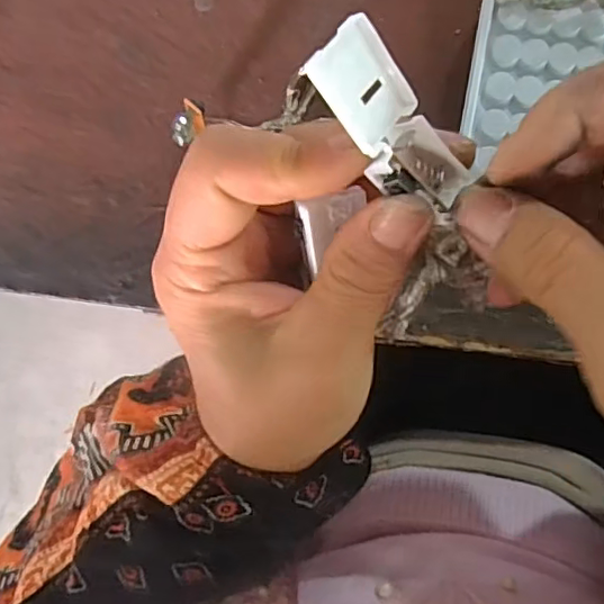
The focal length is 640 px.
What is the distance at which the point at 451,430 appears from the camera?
37.8 cm

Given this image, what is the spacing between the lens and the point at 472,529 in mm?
326

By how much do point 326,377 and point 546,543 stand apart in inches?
7.69

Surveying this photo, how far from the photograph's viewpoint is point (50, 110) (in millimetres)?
324

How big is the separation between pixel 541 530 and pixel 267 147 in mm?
253

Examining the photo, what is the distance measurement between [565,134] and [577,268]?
0.031m

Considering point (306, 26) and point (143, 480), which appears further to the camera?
point (306, 26)

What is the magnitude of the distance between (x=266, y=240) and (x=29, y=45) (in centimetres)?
21.3

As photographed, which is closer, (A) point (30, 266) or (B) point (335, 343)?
(B) point (335, 343)

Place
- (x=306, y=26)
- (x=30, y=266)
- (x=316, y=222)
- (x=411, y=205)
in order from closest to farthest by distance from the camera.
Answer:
(x=411, y=205) → (x=316, y=222) → (x=306, y=26) → (x=30, y=266)

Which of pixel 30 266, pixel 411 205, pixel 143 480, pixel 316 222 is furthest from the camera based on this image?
pixel 30 266

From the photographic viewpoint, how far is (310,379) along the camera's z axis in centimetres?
18.0

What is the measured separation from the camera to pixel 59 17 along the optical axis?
1.051ft

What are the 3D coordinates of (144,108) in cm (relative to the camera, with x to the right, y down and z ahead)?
(-7.6, -9.4, 31.5)

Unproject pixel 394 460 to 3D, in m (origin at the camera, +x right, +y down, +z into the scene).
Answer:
(0.053, 0.089, 0.365)

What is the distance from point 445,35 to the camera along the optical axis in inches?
11.43

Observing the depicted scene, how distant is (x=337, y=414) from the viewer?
191 mm

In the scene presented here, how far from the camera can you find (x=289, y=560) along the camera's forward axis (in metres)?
0.268

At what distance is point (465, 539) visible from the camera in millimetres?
322

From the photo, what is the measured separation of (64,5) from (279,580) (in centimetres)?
28.3

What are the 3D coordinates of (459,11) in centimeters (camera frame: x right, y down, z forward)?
(7.4, -13.7, 28.9)

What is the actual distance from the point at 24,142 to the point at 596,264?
0.942 ft
